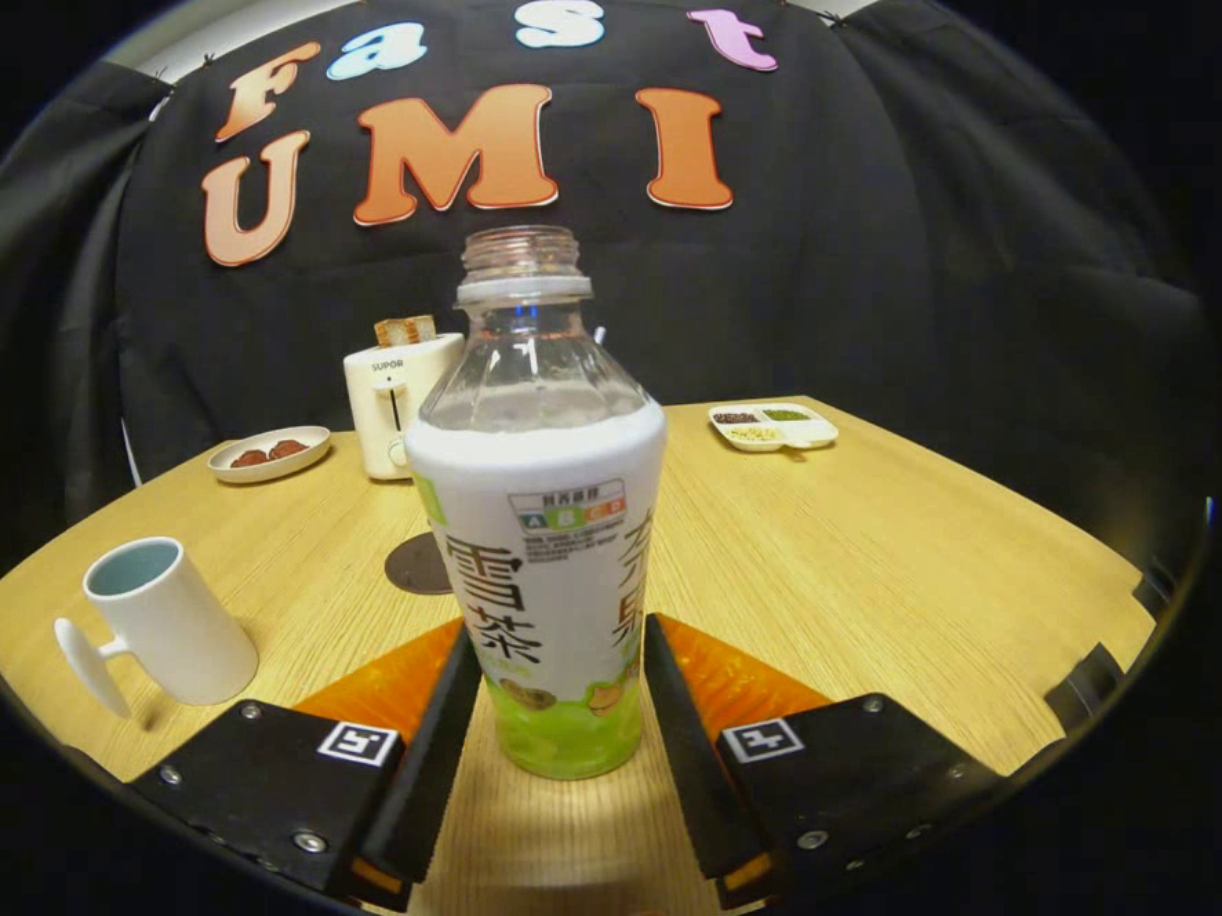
Of the small plate at (236, 472) and the dark round coaster at (414, 562), the more distant from the viewpoint is the small plate.
To grasp the bottle at (535, 437), the gripper must open about 53 mm.
